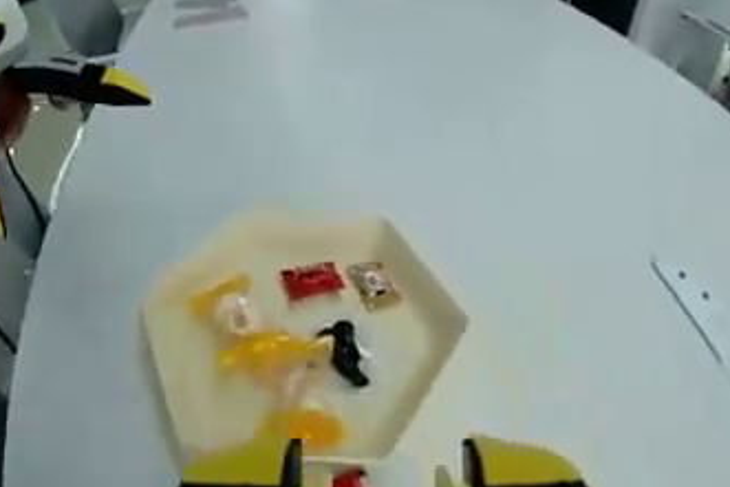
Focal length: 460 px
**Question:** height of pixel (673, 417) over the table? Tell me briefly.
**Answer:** It's 0.0 cm up.

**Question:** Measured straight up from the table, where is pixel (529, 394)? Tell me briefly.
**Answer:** It's 0.0 cm up.

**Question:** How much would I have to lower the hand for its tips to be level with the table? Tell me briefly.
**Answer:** The tips are 15.0 cm up.

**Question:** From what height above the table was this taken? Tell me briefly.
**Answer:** It's 27.7 cm up.

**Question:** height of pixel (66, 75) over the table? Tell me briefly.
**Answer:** It's 13.9 cm up.

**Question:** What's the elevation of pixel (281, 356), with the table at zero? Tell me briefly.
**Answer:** It's 2.7 cm up.

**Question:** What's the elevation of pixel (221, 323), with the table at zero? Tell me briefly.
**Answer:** It's 2.9 cm up.

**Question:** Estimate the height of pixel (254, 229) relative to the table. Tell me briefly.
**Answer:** It's 2.3 cm up.

